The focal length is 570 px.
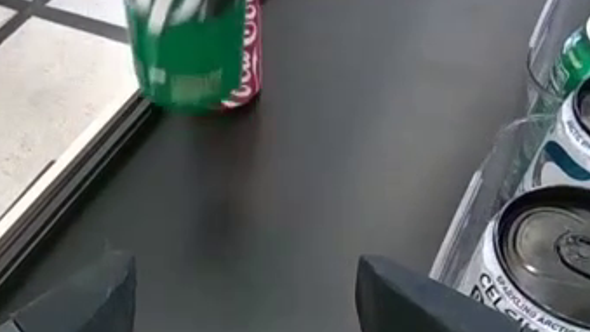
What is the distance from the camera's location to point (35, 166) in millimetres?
1545

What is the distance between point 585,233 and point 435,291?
142 millimetres

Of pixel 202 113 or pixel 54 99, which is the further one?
pixel 54 99

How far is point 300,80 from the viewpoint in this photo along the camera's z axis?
1.695ft

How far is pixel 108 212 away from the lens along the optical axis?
1.369ft

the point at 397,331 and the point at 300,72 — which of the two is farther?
the point at 300,72

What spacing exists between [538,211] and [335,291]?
186 mm

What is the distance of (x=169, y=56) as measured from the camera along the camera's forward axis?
0.294m

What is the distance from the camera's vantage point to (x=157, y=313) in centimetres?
36.4

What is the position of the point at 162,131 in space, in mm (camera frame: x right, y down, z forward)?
(-114, -30, 474)

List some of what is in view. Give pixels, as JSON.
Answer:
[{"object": "red can", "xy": [249, 61]}]

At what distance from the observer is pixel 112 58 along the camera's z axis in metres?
1.901

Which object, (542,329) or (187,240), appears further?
(187,240)

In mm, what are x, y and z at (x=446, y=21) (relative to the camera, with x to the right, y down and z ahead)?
(141, -138, 575)

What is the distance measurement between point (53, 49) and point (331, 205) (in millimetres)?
1823

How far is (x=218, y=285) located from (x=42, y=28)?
1979 millimetres

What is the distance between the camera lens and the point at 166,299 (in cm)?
37.1

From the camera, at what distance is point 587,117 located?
0.815 feet
